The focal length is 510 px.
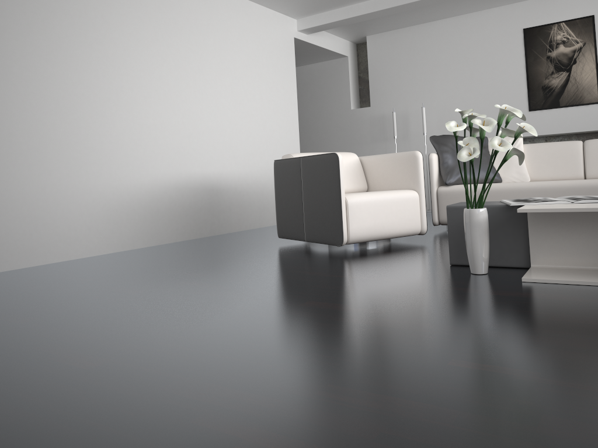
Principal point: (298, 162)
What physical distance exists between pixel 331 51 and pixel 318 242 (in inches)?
166

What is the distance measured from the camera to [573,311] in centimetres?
173

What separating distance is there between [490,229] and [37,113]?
10.0ft

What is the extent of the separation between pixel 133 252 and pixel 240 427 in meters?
3.16

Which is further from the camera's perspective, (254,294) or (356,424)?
(254,294)

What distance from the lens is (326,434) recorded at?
985mm

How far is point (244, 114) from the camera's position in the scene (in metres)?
5.48

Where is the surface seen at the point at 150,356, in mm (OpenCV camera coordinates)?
(-432, 566, 1502)

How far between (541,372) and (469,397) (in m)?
0.24

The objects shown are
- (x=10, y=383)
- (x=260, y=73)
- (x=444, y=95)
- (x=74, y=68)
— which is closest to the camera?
(x=10, y=383)

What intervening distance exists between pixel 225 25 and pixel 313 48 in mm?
1911

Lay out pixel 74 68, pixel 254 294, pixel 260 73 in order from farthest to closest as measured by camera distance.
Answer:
pixel 260 73
pixel 74 68
pixel 254 294

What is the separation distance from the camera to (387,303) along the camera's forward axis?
6.49 feet

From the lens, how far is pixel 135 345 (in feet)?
5.28

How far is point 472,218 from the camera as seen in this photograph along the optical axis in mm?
2422

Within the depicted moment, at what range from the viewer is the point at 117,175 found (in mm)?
4110

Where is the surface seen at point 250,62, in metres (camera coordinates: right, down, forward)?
(-0.53, -1.09, 5.61)

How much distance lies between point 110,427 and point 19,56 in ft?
10.4

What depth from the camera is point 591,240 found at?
2.33 metres

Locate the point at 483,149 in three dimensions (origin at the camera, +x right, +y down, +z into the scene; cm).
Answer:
(160, -11, 446)

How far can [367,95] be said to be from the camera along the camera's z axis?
7.67m

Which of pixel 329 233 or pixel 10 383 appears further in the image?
pixel 329 233

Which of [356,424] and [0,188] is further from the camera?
[0,188]
